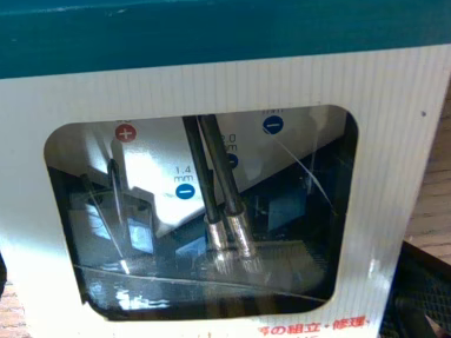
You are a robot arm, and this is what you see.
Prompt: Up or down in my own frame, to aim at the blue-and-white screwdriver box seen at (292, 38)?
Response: up

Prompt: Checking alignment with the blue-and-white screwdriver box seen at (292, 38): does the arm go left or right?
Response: right

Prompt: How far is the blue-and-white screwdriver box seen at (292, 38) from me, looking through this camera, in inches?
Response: 2.1 in

